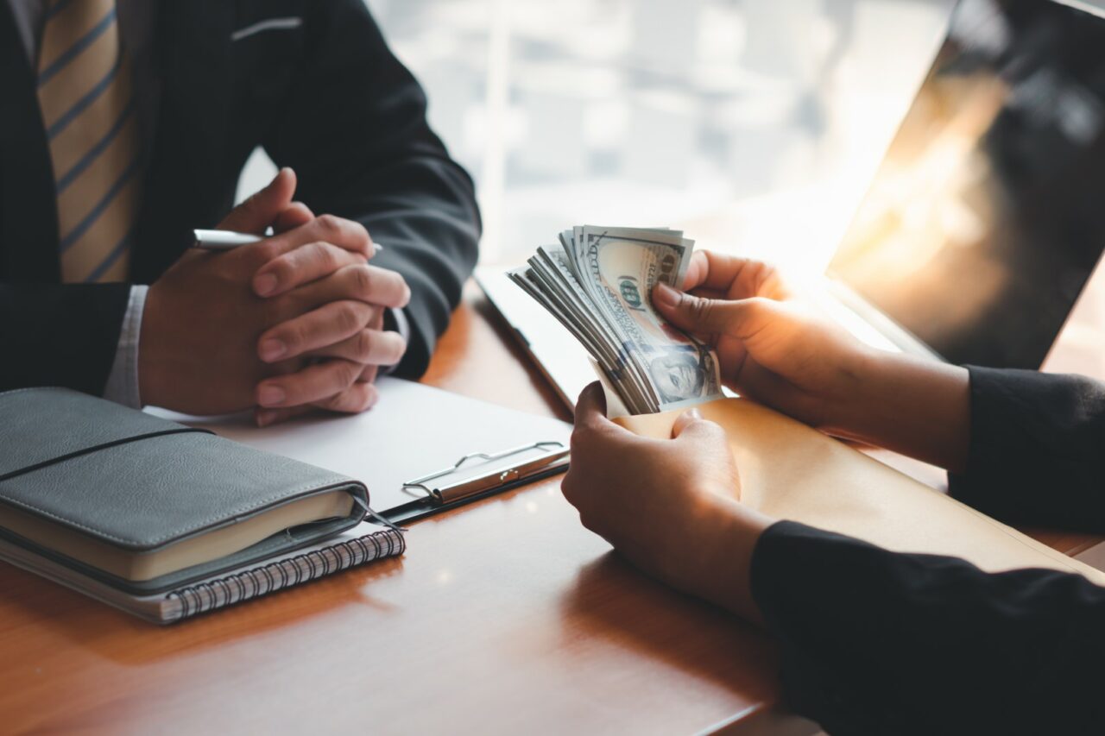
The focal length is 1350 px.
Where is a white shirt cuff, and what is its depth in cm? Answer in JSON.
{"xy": [127, 354], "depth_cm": 87.3}
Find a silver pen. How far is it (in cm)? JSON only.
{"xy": [235, 239], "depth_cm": 90.2}
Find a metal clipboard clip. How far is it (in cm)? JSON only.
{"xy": [492, 473], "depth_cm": 79.8}
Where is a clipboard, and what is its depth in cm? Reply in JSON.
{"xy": [413, 447], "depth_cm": 83.7}
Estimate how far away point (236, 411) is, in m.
0.884
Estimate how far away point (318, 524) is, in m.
0.727
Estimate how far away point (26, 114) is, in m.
0.985
